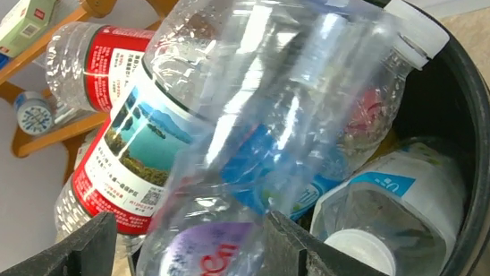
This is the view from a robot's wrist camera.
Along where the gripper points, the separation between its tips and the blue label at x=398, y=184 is 1.2 in.
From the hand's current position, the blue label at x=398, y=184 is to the right.
